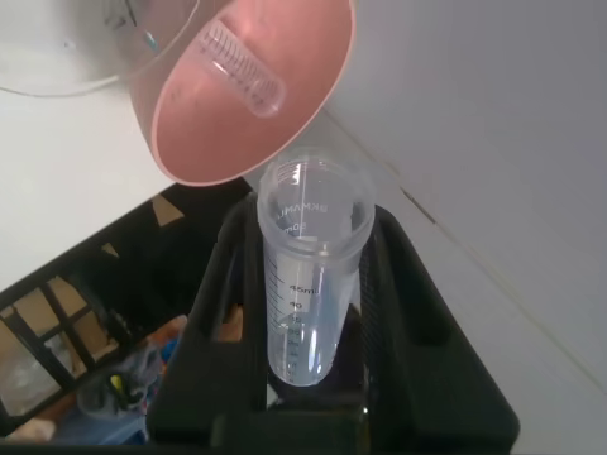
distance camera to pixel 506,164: 308mm
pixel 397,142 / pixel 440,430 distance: 352mm
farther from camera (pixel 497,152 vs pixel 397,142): pixel 397,142
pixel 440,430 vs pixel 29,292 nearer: pixel 440,430
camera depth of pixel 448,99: 315mm
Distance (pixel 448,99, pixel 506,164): 64mm
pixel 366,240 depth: 106mm
